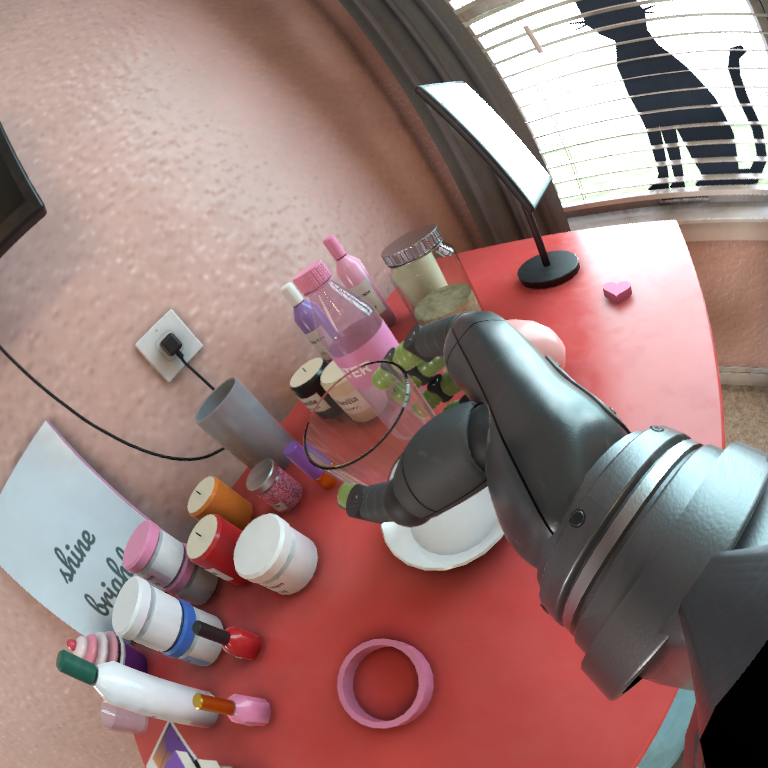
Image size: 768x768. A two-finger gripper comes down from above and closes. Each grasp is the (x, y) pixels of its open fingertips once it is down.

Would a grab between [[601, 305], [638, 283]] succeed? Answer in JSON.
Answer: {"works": true}

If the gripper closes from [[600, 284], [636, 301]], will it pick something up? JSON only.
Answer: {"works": true}

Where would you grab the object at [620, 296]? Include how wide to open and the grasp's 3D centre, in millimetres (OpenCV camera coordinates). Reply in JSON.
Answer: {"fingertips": [[596, 295], [639, 290]], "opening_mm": 57, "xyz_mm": [284, -111, 326]}

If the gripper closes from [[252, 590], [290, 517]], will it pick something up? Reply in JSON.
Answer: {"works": true}

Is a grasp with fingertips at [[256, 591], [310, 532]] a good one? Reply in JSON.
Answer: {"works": true}

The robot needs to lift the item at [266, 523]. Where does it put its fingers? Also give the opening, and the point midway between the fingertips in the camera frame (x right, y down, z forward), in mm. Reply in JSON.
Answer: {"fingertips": [[258, 595], [299, 520]], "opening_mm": 90, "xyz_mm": [-103, 171, 287]}

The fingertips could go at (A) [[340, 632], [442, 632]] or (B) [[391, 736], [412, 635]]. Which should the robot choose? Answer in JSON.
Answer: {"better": "B", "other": "slips"}

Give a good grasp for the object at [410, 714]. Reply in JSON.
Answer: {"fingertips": [[382, 737], [389, 628]]}

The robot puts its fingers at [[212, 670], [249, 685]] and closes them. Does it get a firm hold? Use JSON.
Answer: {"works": false, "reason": "misses"}

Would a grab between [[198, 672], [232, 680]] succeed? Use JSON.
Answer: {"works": false, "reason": "misses"}

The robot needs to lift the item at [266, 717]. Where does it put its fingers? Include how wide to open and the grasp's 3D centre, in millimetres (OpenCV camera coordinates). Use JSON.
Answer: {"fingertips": [[212, 723], [246, 692]], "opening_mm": 59, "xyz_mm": [-126, 265, 158]}

